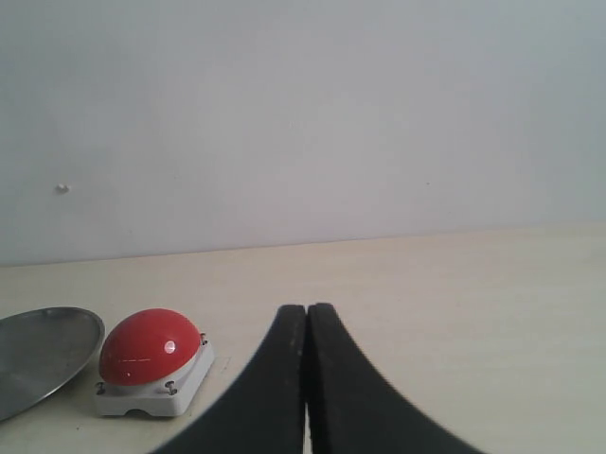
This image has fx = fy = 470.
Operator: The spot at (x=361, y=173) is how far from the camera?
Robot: Around 667 mm
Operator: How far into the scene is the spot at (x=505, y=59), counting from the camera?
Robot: Around 591 mm
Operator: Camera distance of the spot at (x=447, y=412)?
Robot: Around 376 mm
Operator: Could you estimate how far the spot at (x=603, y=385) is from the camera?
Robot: Around 385 mm
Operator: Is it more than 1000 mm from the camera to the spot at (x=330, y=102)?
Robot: Nope
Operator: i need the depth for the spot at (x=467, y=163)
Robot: Around 648 mm
